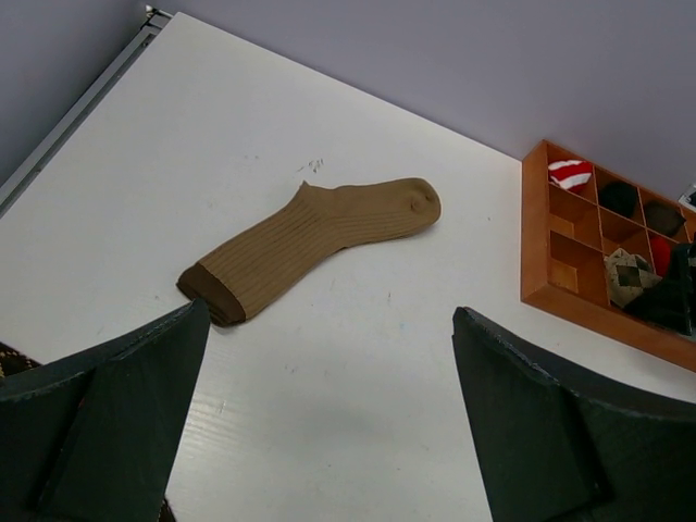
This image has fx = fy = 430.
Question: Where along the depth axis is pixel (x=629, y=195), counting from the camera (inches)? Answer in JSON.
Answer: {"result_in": 24.8}

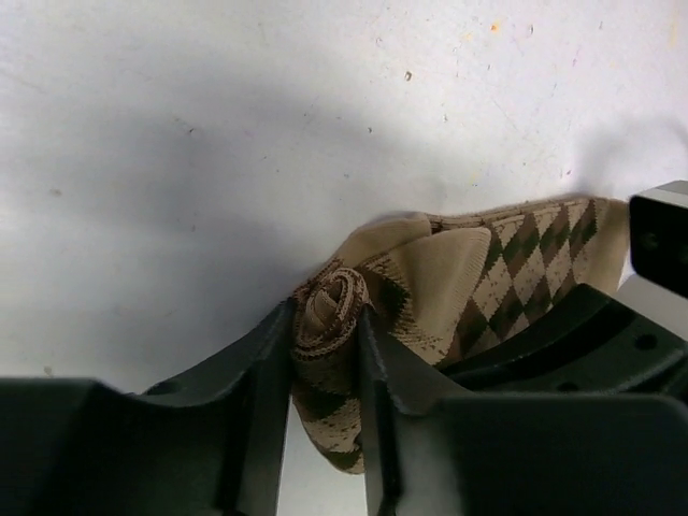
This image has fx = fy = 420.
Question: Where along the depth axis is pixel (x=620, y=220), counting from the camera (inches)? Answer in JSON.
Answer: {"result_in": 9.2}

